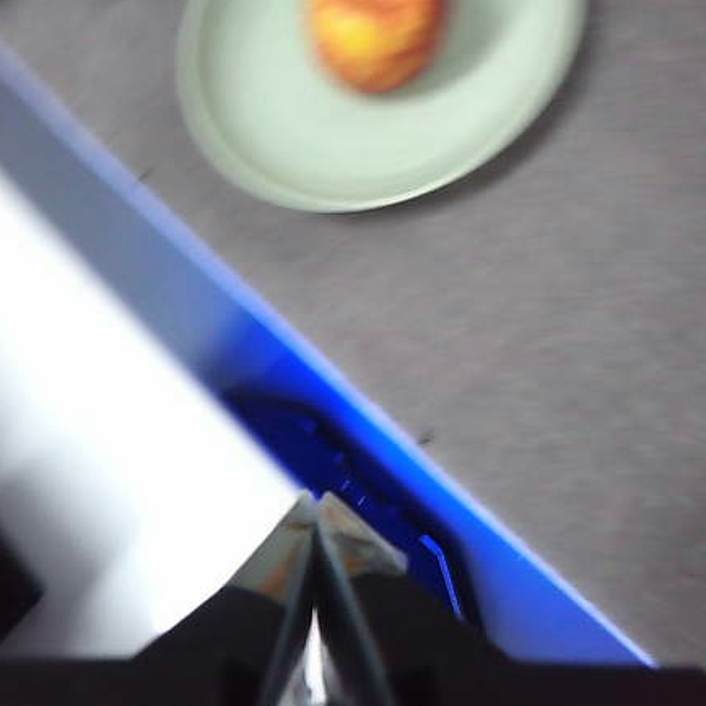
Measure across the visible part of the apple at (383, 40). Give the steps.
Physical size ≈ 5.9 cm
Endpoints: (314, 40), (440, 40)
Size in the image = 440 - 314 = 126 px
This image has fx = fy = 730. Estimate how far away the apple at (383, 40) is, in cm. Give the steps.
Distance = focal length · physical size / size in the image = 730 · 5.9 / 126 = 34.2 cm
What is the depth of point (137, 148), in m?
0.419
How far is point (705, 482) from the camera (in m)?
0.317
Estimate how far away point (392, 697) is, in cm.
7.3
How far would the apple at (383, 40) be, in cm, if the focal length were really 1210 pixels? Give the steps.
Distance = focal length · physical size / size in the image = 1210 · 5.9 / 126 = 56.7 cm
